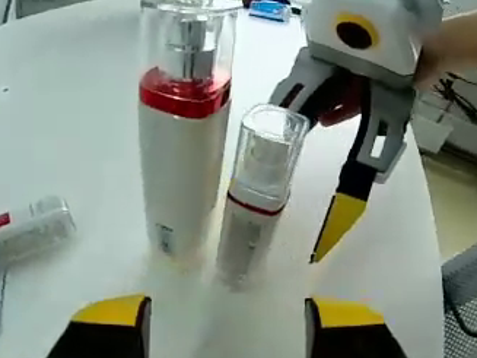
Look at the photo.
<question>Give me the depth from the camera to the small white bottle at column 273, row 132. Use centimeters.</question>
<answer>around 12.6 centimeters</answer>
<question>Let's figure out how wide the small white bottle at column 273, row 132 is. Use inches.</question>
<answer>around 1.1 inches</answer>
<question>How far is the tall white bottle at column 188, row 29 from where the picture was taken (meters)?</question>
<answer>around 0.117 meters</answer>
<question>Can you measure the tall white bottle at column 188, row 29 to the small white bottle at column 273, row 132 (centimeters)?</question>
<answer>around 5.5 centimeters</answer>
